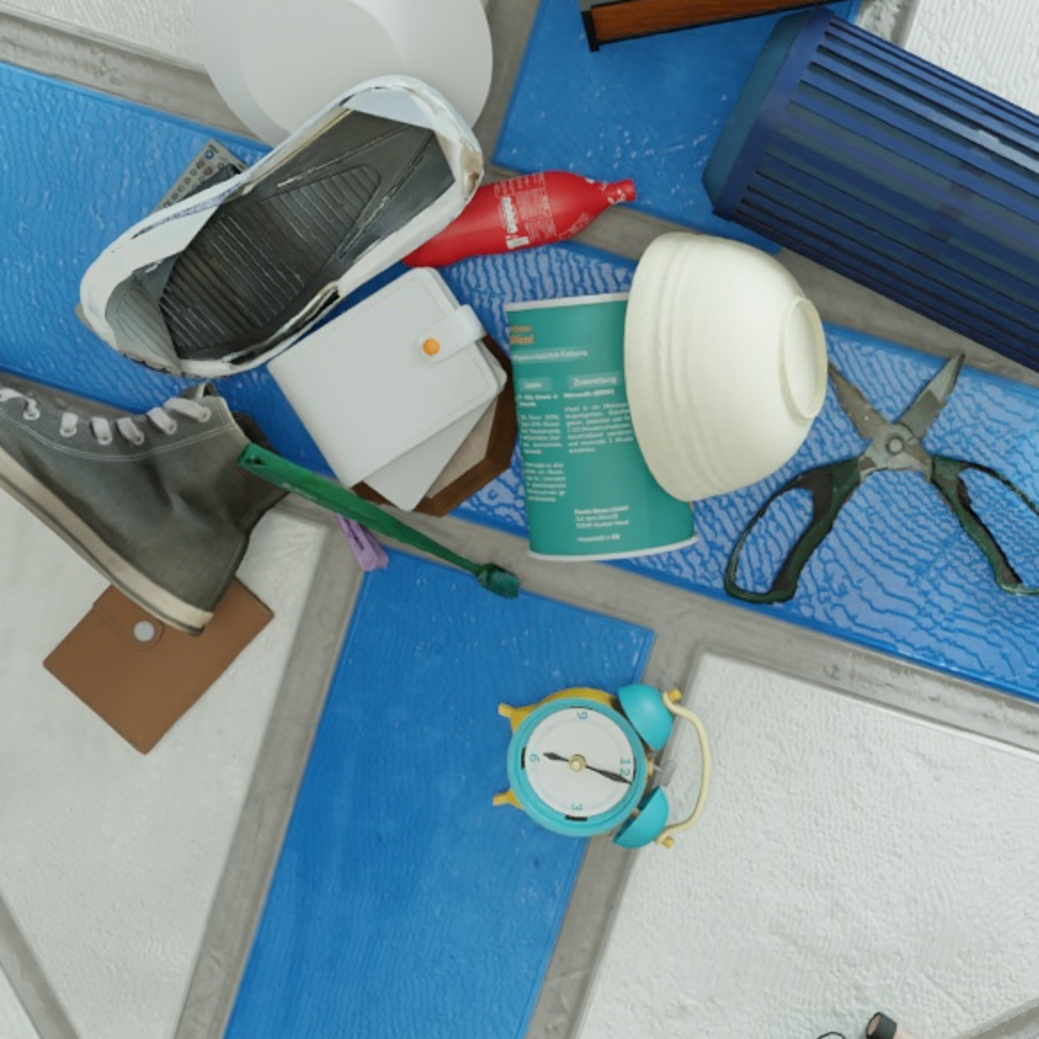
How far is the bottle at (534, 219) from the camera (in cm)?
95.6
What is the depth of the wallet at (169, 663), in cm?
99.6
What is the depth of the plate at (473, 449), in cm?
97.4
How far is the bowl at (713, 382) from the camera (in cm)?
89.6
